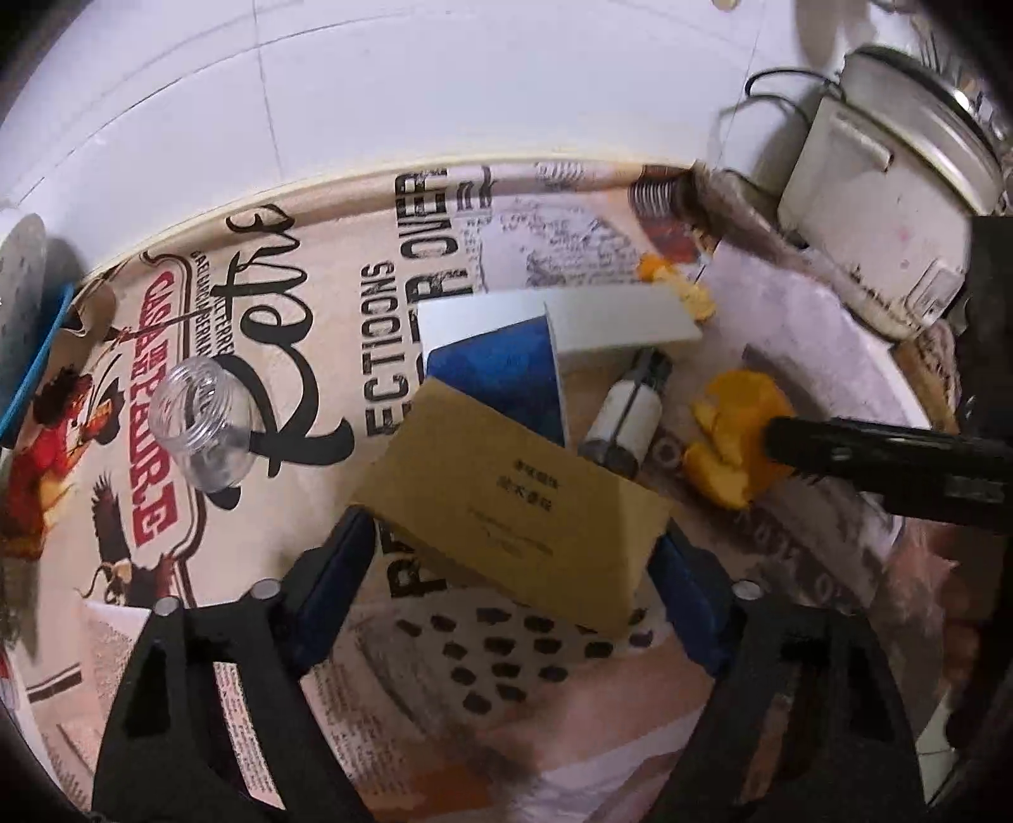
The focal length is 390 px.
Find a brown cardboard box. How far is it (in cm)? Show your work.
Pixel: (513, 501)
Edges: (482, 578), (551, 442)
Apparent span = √((551 − 482)² + (578 − 442)²) = 153 px
Actual span ≈ 4.0 cm
Distance = focal length × actual span / apparent span = 390 × 4.0 / 153 = 10.2 cm
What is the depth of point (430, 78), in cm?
21.1
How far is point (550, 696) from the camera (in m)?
0.121
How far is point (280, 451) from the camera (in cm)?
16.8
